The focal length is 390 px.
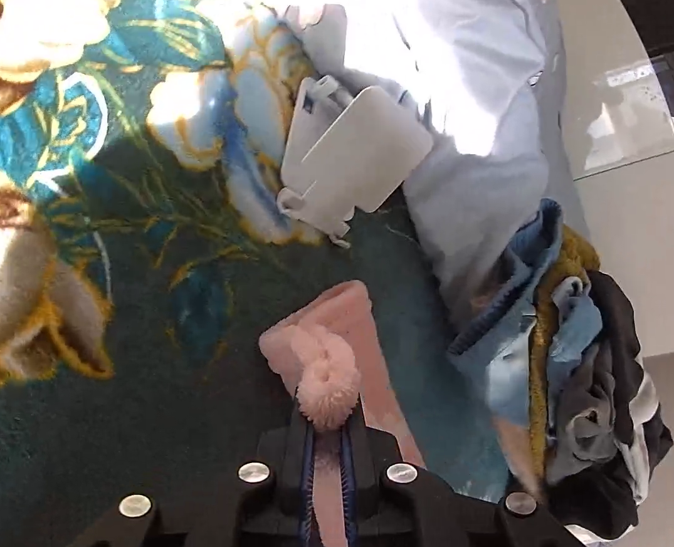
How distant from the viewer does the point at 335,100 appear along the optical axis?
11.14 inches

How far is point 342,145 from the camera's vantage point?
8.67 inches

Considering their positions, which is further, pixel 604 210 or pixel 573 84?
pixel 604 210

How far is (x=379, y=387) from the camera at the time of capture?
219mm

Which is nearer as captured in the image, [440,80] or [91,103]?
[91,103]

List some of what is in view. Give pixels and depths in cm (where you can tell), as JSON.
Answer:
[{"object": "pale blue quilt", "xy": [472, 11], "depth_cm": 21.5}, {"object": "teal floral blanket", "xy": [0, 205], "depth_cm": 11.6}, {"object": "fluffy pink pompom", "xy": [328, 380]}]

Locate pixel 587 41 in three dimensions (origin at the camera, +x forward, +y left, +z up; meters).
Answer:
(1.037, -0.959, 0.901)

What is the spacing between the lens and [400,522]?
0.065 metres

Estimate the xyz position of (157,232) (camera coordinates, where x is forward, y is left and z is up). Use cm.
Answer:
(17.3, 8.7, 2.1)

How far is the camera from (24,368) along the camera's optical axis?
0.113 meters

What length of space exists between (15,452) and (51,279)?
7.5 cm

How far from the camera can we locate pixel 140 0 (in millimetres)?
177

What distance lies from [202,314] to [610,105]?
5.382ft

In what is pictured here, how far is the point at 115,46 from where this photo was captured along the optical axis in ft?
0.539

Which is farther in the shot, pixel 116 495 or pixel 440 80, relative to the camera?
pixel 440 80

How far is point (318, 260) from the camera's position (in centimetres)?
24.8

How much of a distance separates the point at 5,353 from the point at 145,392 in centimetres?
6.6

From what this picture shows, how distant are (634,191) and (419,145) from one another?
1.588 meters
